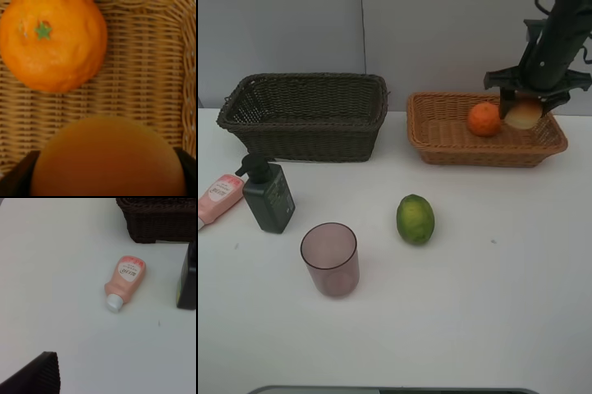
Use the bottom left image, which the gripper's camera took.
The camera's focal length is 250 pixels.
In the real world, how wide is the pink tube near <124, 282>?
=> approx. 4.8 centimeters
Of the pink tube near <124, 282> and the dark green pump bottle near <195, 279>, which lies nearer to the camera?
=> the dark green pump bottle
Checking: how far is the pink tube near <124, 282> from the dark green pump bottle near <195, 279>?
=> approx. 12.5 centimeters
